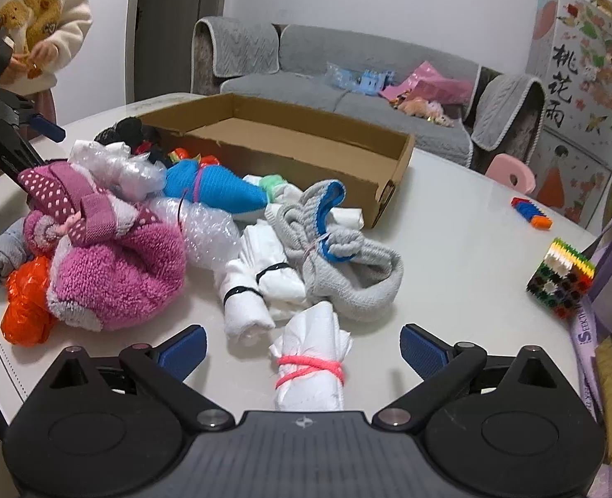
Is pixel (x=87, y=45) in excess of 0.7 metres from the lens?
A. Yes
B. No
A
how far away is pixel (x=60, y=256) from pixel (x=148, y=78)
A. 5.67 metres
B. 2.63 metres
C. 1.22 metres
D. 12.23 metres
B
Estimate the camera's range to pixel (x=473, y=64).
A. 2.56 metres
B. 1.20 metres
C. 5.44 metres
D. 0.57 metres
B
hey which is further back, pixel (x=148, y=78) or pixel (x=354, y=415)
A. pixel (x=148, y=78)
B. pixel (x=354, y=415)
A
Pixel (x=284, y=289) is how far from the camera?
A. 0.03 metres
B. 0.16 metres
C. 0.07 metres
B
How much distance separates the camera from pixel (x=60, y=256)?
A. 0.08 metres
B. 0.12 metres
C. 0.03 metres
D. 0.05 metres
B
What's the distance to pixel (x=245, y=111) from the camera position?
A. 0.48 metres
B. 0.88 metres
A
